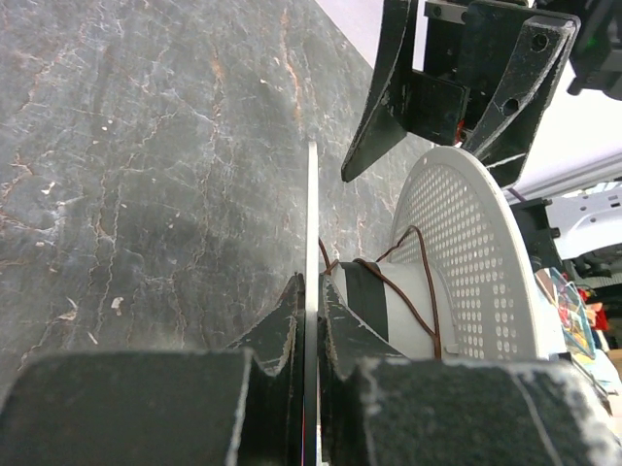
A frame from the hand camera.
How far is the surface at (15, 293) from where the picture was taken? ~19.1 cm
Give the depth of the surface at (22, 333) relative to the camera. ~18.8 cm
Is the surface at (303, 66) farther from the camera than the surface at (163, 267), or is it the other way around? the surface at (303, 66)
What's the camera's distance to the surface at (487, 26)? ~21.6 cm
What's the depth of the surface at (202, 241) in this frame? ~28.0 cm
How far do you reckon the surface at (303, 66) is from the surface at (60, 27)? ~26.6 cm
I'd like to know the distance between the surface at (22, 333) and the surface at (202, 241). ~12.0 cm
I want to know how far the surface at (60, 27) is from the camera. ~25.3 cm
